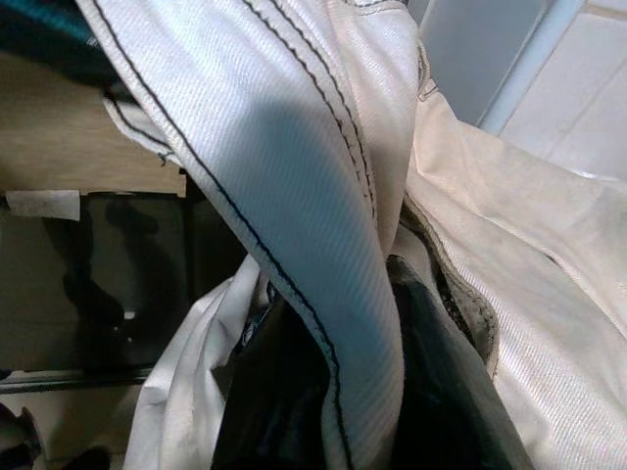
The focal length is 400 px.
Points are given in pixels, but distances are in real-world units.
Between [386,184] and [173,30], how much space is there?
0.05 meters

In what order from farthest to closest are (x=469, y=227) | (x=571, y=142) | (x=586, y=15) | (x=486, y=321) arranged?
(x=571, y=142), (x=586, y=15), (x=469, y=227), (x=486, y=321)

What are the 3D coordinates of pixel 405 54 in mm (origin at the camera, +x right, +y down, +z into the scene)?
(22, -42, 96)

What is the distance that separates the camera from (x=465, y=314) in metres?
0.09

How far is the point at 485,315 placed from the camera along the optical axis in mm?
91

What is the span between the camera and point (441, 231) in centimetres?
10.9

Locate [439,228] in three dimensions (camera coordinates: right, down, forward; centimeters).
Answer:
(3.5, 0.0, 11.0)

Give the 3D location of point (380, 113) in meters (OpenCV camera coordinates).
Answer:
(0.014, -0.025, 0.084)

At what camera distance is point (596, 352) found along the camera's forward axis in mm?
105

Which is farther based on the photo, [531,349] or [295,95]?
[531,349]

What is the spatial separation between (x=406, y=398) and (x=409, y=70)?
0.242 feet

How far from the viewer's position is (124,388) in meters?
0.84

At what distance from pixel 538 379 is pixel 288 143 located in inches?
3.10

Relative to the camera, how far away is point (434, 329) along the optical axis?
2.53 inches

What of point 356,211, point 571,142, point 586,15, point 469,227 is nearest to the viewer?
point 356,211

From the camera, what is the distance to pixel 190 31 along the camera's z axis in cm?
6.1

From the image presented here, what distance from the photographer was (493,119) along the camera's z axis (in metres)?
0.26

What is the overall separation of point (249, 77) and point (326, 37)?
0.060 feet

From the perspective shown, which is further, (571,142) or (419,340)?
(571,142)

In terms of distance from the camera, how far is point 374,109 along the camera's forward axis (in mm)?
84

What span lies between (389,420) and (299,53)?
58 millimetres

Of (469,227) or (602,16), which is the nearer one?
(469,227)

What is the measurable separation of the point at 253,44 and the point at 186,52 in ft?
0.03
